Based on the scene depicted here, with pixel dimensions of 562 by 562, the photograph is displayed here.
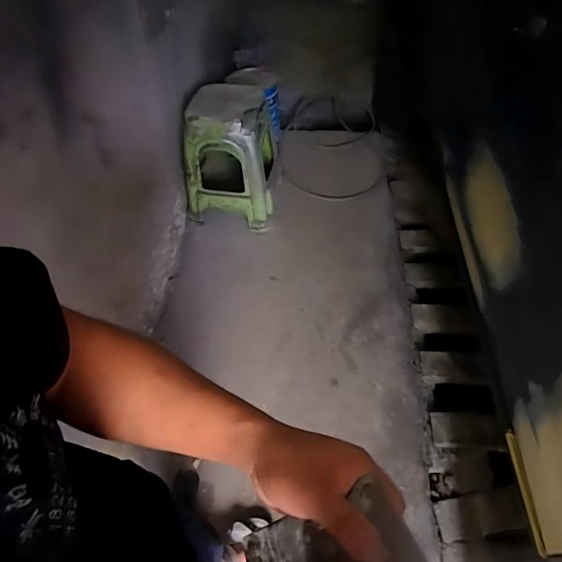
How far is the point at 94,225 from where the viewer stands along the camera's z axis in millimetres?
1194

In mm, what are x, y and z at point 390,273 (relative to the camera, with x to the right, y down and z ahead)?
(440, -29, 1733)

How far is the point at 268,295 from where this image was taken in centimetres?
161.9

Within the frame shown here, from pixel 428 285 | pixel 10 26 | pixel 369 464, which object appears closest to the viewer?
pixel 369 464

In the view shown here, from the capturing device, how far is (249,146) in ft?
4.961

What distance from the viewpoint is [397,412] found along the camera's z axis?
1321 millimetres

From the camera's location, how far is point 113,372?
1.159 ft

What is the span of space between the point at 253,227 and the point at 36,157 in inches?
38.97

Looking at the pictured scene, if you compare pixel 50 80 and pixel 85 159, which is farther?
pixel 85 159

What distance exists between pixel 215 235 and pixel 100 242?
2.145 feet

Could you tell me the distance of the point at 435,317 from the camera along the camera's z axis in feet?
5.204

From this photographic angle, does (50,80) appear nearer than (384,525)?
No

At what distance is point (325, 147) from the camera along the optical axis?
2.106 metres

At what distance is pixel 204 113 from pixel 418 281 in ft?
3.321

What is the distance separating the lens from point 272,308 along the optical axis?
158.4 cm

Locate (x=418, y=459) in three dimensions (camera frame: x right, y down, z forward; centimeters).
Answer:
(39.6, 51.6, 124.4)

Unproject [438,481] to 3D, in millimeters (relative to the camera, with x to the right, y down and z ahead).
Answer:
(473, 602, 1292)

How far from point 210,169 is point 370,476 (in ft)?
5.846

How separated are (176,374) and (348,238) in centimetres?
153.0

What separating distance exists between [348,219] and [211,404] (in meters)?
1.624

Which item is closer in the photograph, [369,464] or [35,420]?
[35,420]

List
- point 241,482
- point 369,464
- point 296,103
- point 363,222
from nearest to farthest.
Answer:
point 369,464 < point 241,482 < point 363,222 < point 296,103

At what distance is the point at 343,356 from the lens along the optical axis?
146.8cm
